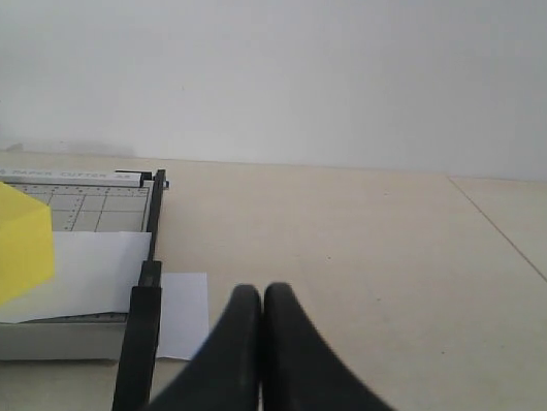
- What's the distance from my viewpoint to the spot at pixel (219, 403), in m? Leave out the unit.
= 0.073
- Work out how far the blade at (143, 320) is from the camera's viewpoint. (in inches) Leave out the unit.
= 12.9
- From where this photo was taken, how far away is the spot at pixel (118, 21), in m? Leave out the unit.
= 0.584
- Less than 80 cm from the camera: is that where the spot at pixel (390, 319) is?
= yes
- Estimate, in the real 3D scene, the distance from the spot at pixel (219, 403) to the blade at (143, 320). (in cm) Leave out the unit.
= 26.9
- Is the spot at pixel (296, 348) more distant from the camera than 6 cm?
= yes
